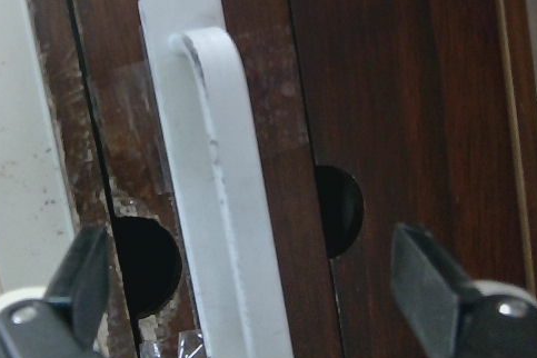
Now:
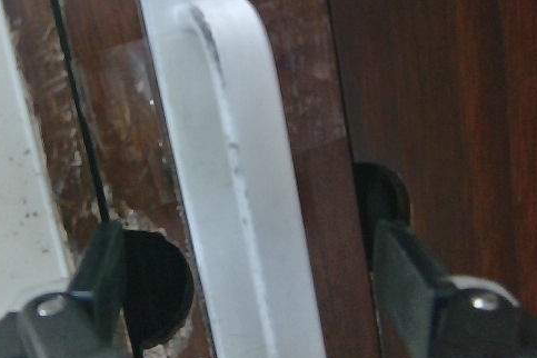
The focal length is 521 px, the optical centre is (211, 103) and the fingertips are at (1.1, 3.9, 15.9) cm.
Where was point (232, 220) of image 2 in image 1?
[213, 208]
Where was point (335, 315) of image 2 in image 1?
[300, 294]
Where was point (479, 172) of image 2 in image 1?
[422, 176]
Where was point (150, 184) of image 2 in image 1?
[148, 177]
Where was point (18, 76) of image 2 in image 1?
[44, 88]
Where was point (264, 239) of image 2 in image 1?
[238, 220]
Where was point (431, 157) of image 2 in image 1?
[381, 162]
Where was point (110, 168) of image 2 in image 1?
[116, 164]
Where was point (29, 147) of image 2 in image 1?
[50, 146]
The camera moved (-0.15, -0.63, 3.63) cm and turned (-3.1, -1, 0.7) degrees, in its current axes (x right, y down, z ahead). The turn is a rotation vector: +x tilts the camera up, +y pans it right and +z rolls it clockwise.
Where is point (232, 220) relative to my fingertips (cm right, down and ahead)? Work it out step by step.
Match in image 1: (213, 208)
Lens distortion: small
Without the rotation = (213, 208) rotated by (3.1, 1, -0.7) degrees = (223, 179)
Shift in y = 179 - 220 = -41 px
Pixels from centre = 179 - 103 = 76 px
Depth = (focal length * move down - pixels from centre * move ahead) / shift = (521 * (-0.63) - 76 * 3.63) / (-41) = (-328.23 - 275.88) / (-41) = -604.11 / (-41) = 14.7 cm
Right of the camera = (x - centre x) * depth / focal length = (232 - 211) * 14.7 / 521 = 0.6 cm
Down from the camera = (y - centre y) * depth / focal length = (220 - 103) * 14.7 / 521 = 3.3 cm
Offset = (right, down, depth) - fingertips = (0.6, 3.3, 14.7) - (1.1, 3.9, 15.9) = (-0.5, -0.6, -1.2) cm
Would closing now pinch that exact spot? yes
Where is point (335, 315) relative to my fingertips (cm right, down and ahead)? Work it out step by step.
Match in image 1: (300, 294)
Lens distortion: small
Without the rotation = (300, 294) rotated by (3.1, 1, -0.7) degrees = (310, 262)
Shift in y = 262 - 315 = -53 px
Pixels from centre = 262 - 103 = 159 px
Depth = (focal length * move down - pixels from centre * move ahead) / shift = (521 * (-0.63) - 159 * 3.63) / (-53) = (-328.23 - 577.17) / (-53) = -905.4 / (-53) = 17.1 cm
Right of the camera = (x - centre x) * depth / focal length = (335 - 211) * 17.1 / 521 = 4.1 cm
Down from the camera = (y - centre y) * depth / focal length = (315 - 103) * 17.1 / 521 = 7.0 cm
Offset = (right, down, depth) - fingertips = (4.1, 7.0, 17.1) - (1.1, 3.9, 15.9) = (3.0, 3.1, 1.2) cm
Would closing now pinch that exact spot? no
